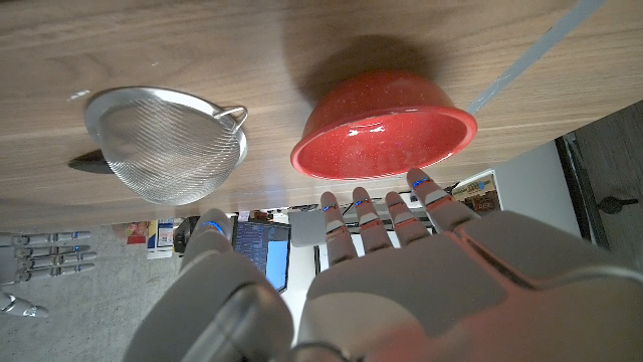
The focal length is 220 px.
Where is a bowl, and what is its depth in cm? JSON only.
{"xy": [387, 126], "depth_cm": 26.2}
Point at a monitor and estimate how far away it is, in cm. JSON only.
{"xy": [259, 236], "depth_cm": 104.1}
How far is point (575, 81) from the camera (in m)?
0.224
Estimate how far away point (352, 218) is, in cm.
231.0
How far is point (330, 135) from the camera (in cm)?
25.9
